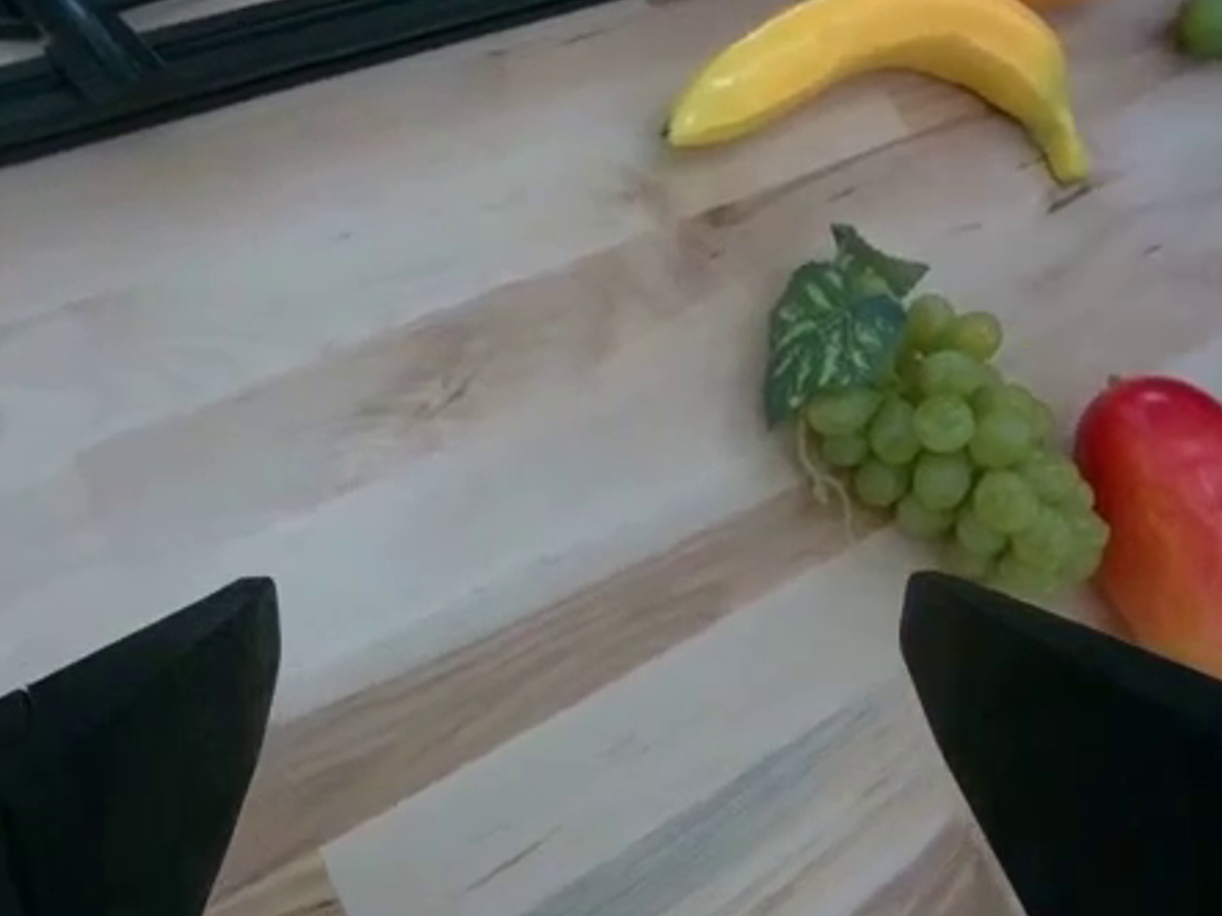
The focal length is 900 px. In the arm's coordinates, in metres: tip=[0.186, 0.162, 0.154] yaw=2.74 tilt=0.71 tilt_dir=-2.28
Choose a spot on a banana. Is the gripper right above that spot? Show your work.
Banana: at (933, 23)
Spot straight below the gripper: (405, 704)
Gap right in the image: about 0.193 m
Gap up in the image: about 0.259 m
Image right, in the arm's axes = (cos(yaw), sin(yaw)) = (cos(2.74), sin(2.74)) = (-0.920, 0.391)
Image up, in the arm's axes = (-sin(yaw), cos(yaw)) = (-0.391, -0.920)
Move = gap right * image right + gap up * image up = 0.193 * (-0.920, 0.391) + 0.259 * (-0.391, -0.920) = (-0.279, -0.163) m
New position = tip + move = (0.186, 0.162) + (-0.279, -0.163) = (-0.093, -0.001) m
Distance to move = sqrt((-0.279)^2 + (-0.163)^2) = 0.323 m
Lined up (within 0.02 m)? 0.323 >= 0.02, so no
